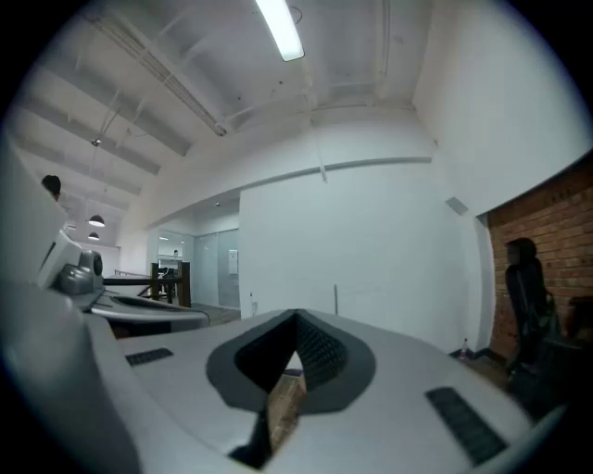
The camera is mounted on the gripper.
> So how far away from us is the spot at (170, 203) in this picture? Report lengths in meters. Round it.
Approximately 2.00 m.
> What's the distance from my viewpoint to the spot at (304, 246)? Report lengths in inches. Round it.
Approximately 50 in.
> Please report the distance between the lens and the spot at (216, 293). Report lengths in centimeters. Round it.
Approximately 368 cm.
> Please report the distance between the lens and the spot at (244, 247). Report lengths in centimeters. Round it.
Approximately 144 cm.
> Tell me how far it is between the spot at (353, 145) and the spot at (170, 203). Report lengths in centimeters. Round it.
Approximately 300 cm.
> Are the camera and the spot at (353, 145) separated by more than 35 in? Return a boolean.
True
